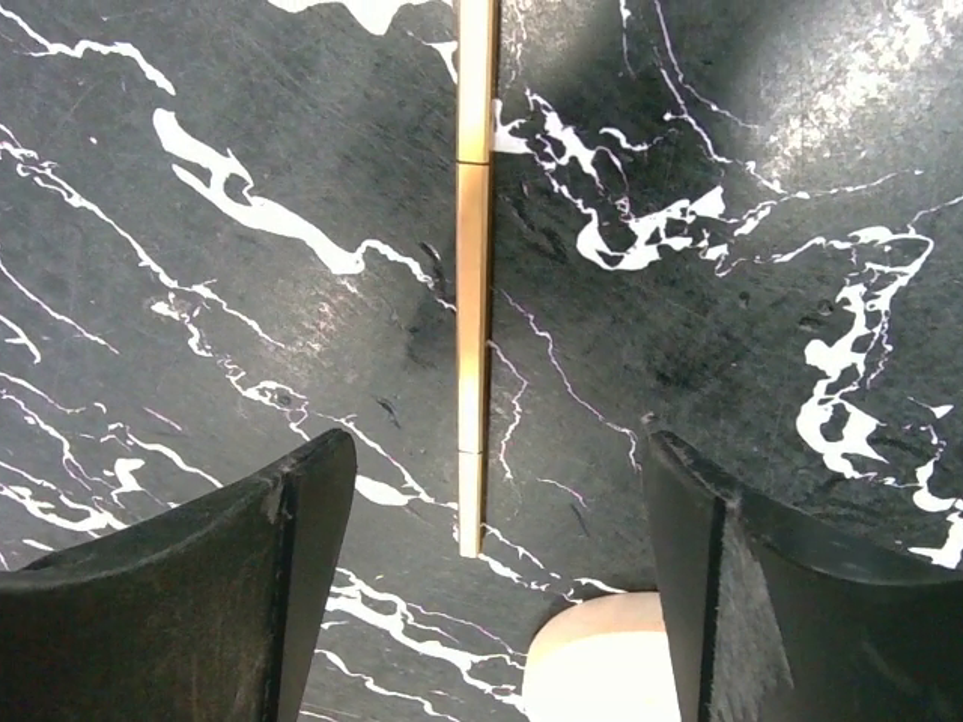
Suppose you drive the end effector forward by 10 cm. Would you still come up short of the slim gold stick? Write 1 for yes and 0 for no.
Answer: 0
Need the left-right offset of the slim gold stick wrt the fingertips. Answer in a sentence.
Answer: The lateral offset of the slim gold stick from the gripper fingertips is 0.2 cm left.
